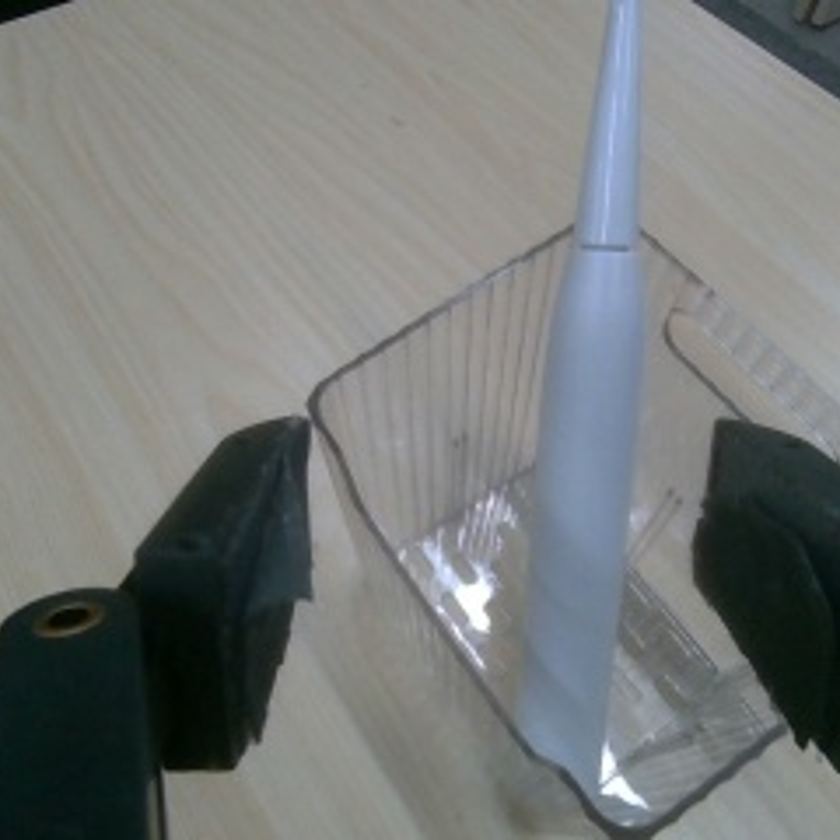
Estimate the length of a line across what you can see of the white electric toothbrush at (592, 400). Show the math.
Actual size ≈ 2.1 cm
Edge pixels: (544, 396), (638, 404)
Apparent size = √((638 - 544)² + (404 - 396)²) = 94 px
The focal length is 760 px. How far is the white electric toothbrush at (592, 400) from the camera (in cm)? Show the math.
Depth = focal length · actual size / apparent size = 760 · 2.1 / 94 = 17.0 cm
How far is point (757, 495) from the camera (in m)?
0.086
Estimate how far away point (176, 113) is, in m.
0.373
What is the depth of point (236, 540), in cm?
7.1
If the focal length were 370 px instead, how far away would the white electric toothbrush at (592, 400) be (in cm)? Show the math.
Depth = focal length · actual size / apparent size = 370 · 2.1 / 94 = 8.3 cm
